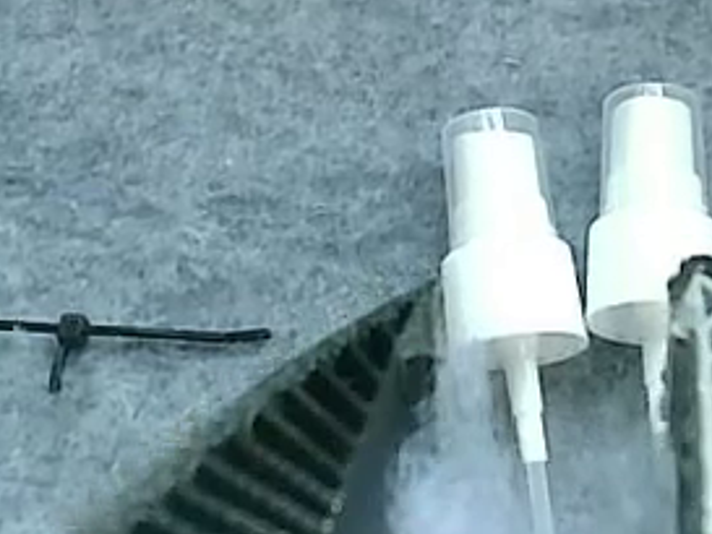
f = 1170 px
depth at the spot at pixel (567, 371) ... 7.8 inches
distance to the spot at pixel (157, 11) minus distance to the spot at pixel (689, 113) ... 1.4 inches
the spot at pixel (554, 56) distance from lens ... 8.6 inches
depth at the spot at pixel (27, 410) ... 8.3 inches
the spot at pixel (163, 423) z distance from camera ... 8.1 inches
